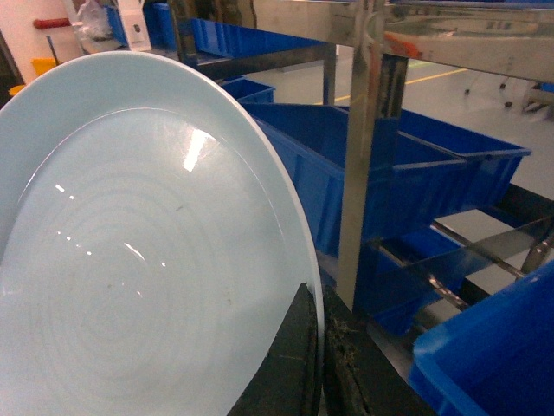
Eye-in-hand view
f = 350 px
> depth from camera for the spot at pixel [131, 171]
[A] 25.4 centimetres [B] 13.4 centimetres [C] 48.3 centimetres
B
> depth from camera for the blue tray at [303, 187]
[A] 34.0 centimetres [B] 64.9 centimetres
B
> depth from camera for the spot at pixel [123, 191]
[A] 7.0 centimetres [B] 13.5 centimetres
B
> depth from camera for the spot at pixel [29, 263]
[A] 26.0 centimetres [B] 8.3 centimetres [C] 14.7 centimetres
C
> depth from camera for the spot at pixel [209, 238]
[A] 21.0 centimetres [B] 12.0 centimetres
B
